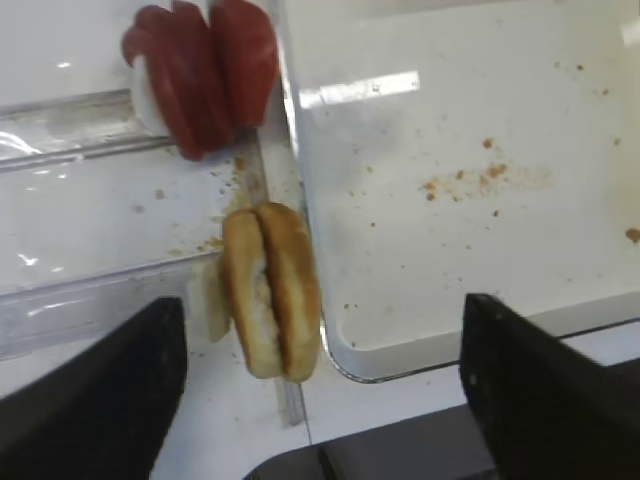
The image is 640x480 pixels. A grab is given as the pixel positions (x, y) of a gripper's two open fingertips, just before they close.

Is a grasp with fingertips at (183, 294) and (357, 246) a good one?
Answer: Yes

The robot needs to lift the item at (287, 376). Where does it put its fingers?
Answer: [[211, 305], [337, 280]]

